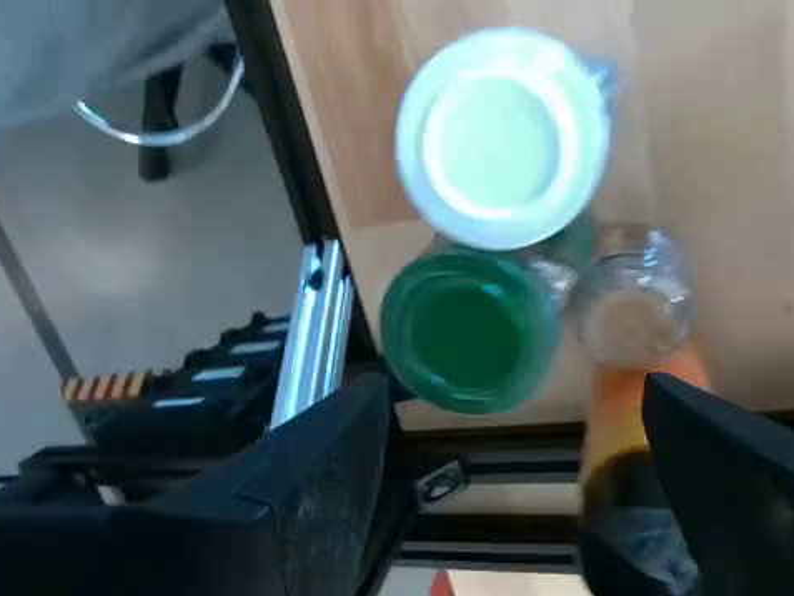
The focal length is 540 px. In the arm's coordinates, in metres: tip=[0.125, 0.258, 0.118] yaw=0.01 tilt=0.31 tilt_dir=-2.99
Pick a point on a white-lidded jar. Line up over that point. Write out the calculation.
White-lidded jar: at (503, 110)
Going straight down, the gripper lands at: (544, 345)
Error right in the picture ≈ -0.012 m
Error up in the picture ≈ 0.053 m
Picture right, in the arm's axes = (cos(yaw), sin(yaw)) = (cos(0.01), sin(0.01)) = (1.000, 0.010)
Picture up, in the arm's axes = (-sin(yaw), cos(yaw)) = (-0.010, 1.000)
Move = error right × picture right + error up × picture up = -0.012 × (1.000, 0.010) + 0.053 × (-0.010, 1.000) = (-0.013, 0.053) m
New position = tip + move = (0.125, 0.258) + (-0.013, 0.053) = (0.112, 0.311) m
Length of the move = √((-0.013)² + 0.053²) = 0.055 m
Lined up to begin with (within 0.02 m)? 0.055 ≥ 0.02, so no
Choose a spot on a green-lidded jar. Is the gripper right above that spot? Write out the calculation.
Green-lidded jar: at (470, 322)
Going straight down, the gripper lands at: (544, 345)
Error right in the picture ≈ -0.018 m
Error up in the picture ≈ 0.005 m
Picture right, in the arm's axes = (cos(yaw), sin(yaw)) = (cos(0.01), sin(0.01)) = (1.000, 0.010)
Picture up, in the arm's axes = (-sin(yaw), cos(yaw)) = (-0.010, 1.000)
Move = error right × picture right + error up × picture up = -0.018 × (1.000, 0.010) + 0.005 × (-0.010, 1.000) = (-0.018, 0.005) m
New position = tip + move = (0.125, 0.258) + (-0.018, 0.005) = (0.107, 0.263) m
Length of the move = √((-0.018)² + 0.005²) = 0.019 m
Lined up (within 0.02 m)? 0.019 < 0.02, so yes
